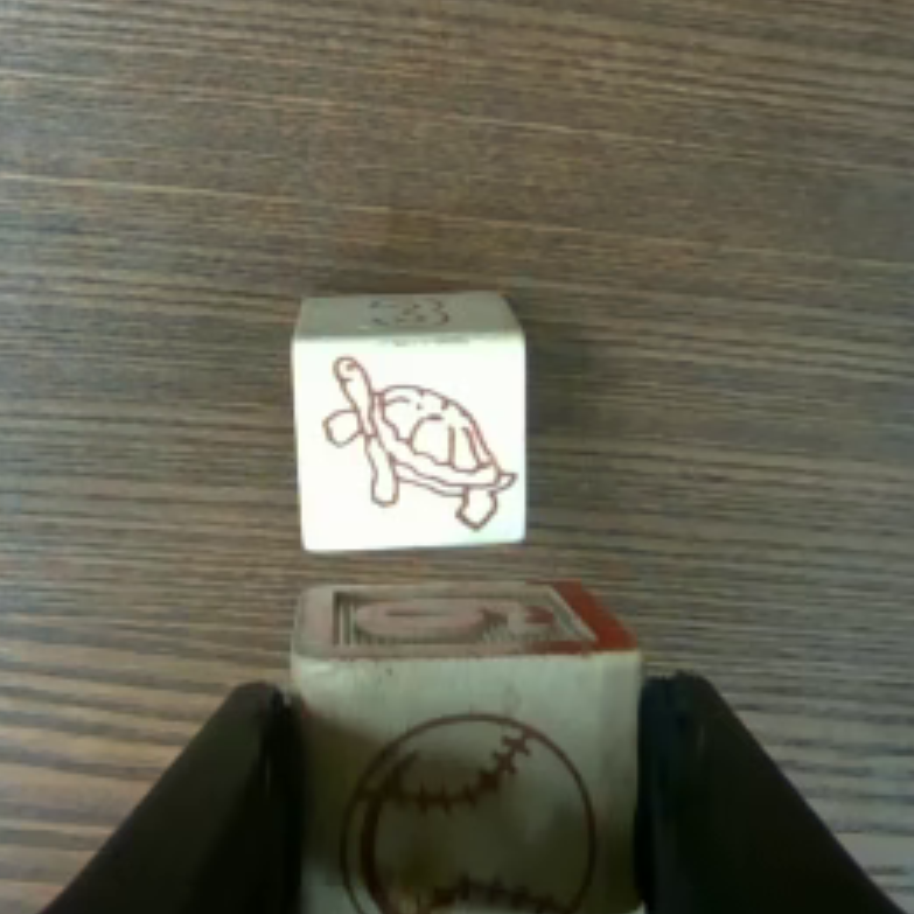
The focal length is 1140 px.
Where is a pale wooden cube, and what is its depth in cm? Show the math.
Pixel: (464, 684)
Opposite edges: (305, 781), (634, 773)
Size in the image = √((634 − 305)² + (781 − 773)²) = 329 px
True size ≈ 2.7 cm
Depth = focal length × true size / size in the image = 1140 × 2.7 / 329 = 9.4 cm
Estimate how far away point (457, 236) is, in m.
0.173
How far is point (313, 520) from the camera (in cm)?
15.1
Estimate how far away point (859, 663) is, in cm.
19.5
